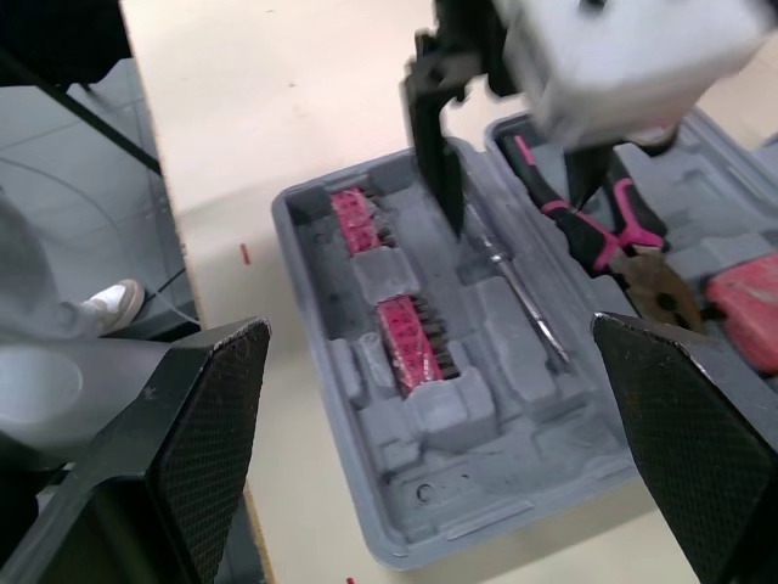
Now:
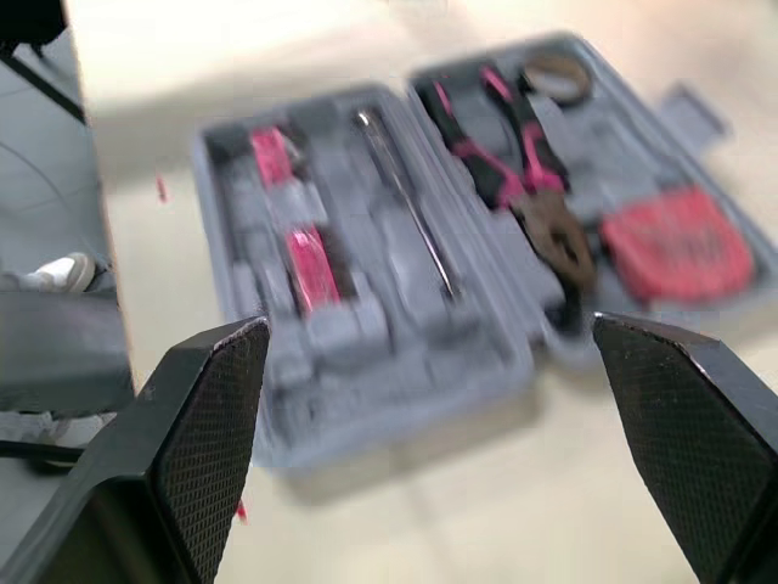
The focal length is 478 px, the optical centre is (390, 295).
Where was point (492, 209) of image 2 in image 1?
[591, 272]
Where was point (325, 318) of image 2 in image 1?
[427, 394]
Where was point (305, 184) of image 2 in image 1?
[393, 249]
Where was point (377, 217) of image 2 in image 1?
[470, 283]
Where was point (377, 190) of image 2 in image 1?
[467, 253]
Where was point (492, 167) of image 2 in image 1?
[584, 225]
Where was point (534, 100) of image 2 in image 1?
[621, 150]
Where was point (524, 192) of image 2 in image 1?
[622, 252]
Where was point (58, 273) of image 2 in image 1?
[111, 299]
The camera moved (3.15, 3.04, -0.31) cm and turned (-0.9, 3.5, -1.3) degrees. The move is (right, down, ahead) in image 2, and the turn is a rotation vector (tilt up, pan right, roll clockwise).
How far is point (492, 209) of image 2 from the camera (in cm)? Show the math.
Same point in image 1: (591, 272)
Lens distortion: small
Without the rotation = (591, 272) rotated by (0.9, -3.5, 1.3) degrees = (558, 269)
Parallax in x = 558 − 492 = 66 px
Pixels from centre = 558 − 390 = 168 px
Depth = (focal length × move right − pixels from centre × move ahead) / parallax = (478 × 3.15 − 168 × (-0.31)) / 66 = (1505.7 − (-52.08)) / 66 = 1557.78 / 66 = 23.6 cm
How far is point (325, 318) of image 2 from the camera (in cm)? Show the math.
Same point in image 1: (427, 394)
Lens distortion: small
Without the rotation = (427, 394) rotated by (0.9, -3.5, 1.3) degrees = (396, 386)
Parallax in x = 396 − 325 = 71 px
Pixels from centre = 396 − 390 = 6 px
Depth = (focal length × move right − pixels from centre × move ahead) / parallax = (478 × 3.15 − 6 × (-0.31)) / 71 = (1505.7 − (-1.86)) / 71 = 1507.56 / 71 = 21.2 cm
